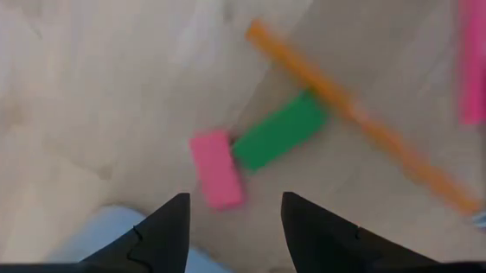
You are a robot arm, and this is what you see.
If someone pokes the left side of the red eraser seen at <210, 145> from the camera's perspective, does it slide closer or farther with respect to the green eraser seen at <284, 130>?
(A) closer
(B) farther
A
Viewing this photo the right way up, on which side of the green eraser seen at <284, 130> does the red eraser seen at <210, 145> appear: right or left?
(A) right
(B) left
B
